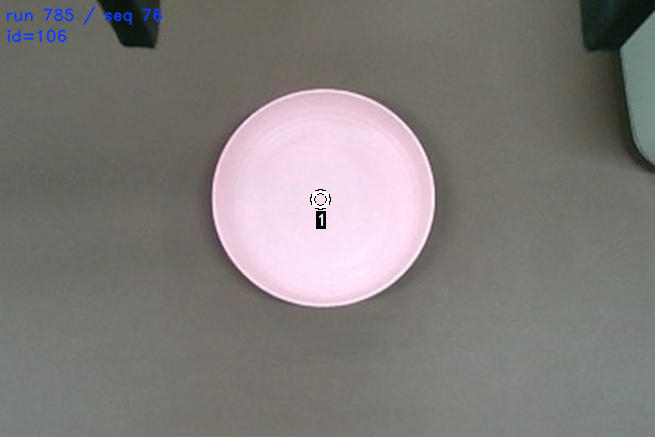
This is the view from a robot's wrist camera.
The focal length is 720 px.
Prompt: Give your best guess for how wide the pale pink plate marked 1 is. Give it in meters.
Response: 0.201 meters

